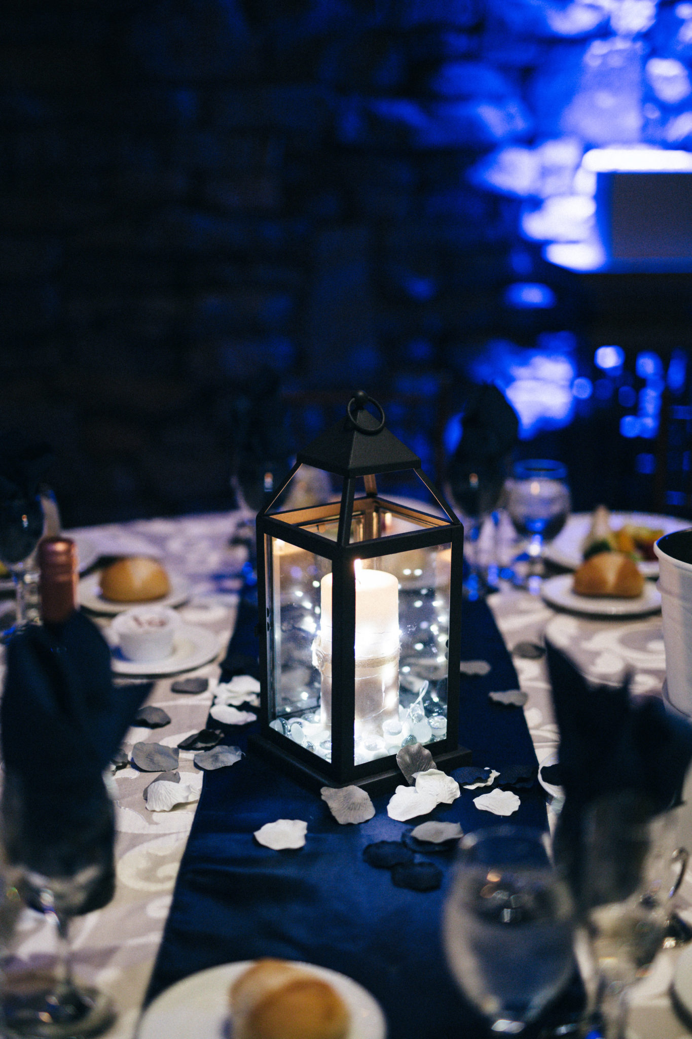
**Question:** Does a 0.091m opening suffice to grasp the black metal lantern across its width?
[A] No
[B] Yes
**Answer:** [A]

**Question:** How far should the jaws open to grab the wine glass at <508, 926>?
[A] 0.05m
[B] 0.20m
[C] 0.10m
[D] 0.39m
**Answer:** [C]

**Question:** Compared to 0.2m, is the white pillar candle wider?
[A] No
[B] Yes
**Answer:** [A]

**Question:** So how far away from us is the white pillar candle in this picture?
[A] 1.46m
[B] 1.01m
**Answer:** [A]

